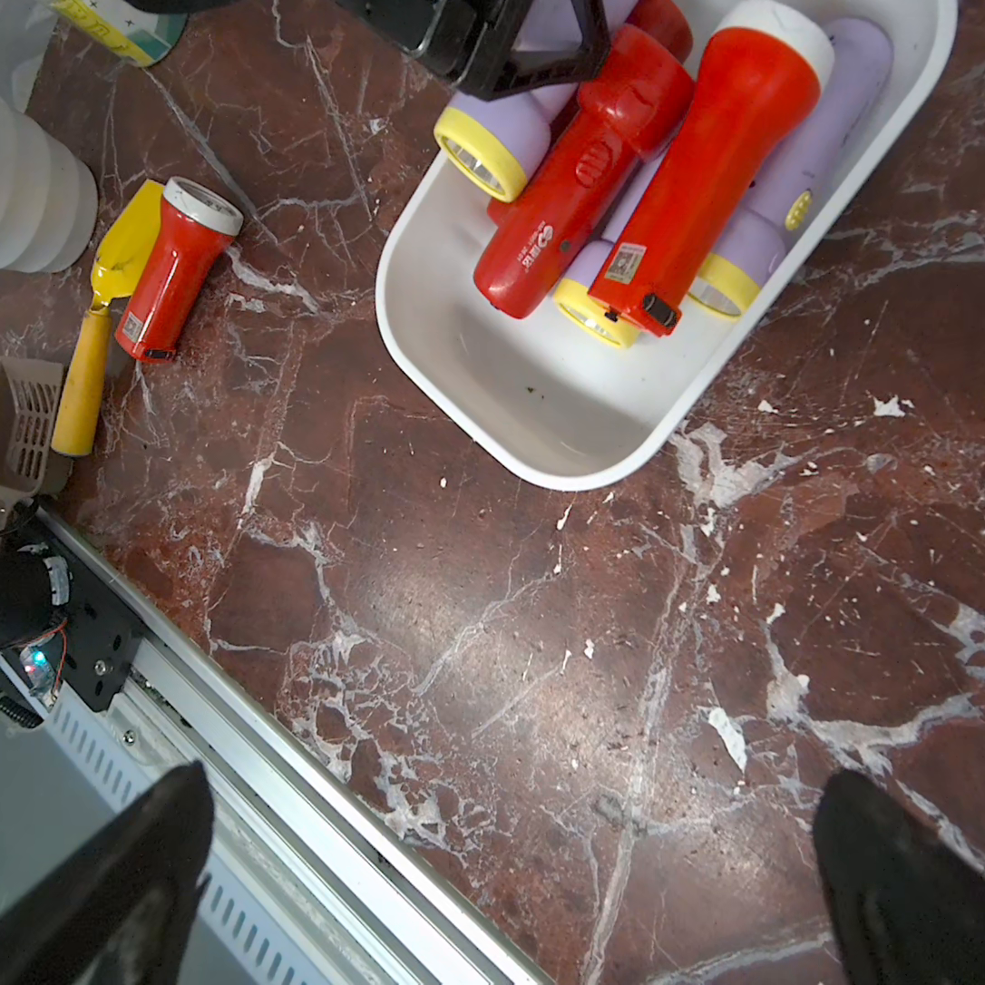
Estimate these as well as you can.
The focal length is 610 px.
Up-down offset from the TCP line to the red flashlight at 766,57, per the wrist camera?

11 cm up.

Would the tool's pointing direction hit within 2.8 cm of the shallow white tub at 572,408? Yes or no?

No.

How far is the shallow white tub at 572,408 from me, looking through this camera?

Around 33 cm.

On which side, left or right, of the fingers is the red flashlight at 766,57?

Right.

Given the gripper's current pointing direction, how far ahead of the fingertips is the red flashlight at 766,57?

Around 20 cm.

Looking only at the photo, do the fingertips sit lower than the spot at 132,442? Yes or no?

Yes.

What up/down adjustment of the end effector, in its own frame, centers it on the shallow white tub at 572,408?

4 cm down.

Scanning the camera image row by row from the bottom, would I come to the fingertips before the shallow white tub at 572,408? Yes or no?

Yes.

